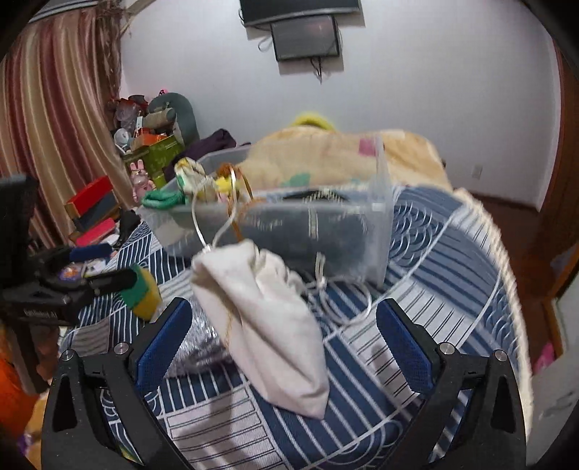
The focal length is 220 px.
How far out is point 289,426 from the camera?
0.099 metres

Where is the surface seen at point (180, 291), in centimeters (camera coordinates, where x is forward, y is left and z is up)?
(20.7, 10.4, -5.2)

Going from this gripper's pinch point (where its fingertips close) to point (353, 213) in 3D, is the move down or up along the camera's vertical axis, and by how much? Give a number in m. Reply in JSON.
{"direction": "up", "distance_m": 0.052}

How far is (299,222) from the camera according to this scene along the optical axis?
0.144m

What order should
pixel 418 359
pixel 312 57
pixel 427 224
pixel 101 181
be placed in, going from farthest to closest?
1. pixel 312 57
2. pixel 101 181
3. pixel 427 224
4. pixel 418 359

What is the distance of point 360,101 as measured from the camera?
1.149 meters

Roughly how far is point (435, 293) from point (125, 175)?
6.329 ft

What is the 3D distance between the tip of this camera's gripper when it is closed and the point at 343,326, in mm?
50

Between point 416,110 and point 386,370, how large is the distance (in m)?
1.526

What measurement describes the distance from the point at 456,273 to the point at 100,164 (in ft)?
6.554

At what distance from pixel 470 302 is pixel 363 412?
0.105m

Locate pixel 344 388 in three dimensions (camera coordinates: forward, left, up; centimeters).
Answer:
(11.2, -3.8, -9.1)

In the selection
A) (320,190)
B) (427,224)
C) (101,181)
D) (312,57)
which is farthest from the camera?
(312,57)

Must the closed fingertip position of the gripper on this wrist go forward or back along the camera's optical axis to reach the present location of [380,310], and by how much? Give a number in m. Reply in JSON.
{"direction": "back", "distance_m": 0.026}

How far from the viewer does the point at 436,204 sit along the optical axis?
194mm

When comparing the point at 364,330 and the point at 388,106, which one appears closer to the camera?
the point at 364,330

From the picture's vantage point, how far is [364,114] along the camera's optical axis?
1.204m

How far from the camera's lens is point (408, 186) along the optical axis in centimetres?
23.5

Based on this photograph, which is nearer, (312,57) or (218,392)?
(218,392)

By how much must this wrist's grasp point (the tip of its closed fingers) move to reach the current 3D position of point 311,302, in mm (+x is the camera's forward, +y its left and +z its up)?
(36, -21, -11)

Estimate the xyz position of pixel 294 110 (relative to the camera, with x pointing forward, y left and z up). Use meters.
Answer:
(1.316, -0.075, 0.866)

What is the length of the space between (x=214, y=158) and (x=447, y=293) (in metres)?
0.335

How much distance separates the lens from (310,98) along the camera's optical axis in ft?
4.039

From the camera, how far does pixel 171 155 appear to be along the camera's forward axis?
141.8 centimetres

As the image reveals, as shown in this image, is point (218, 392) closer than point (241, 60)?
Yes

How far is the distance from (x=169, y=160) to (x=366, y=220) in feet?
5.422

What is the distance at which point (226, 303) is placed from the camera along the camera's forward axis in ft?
0.400
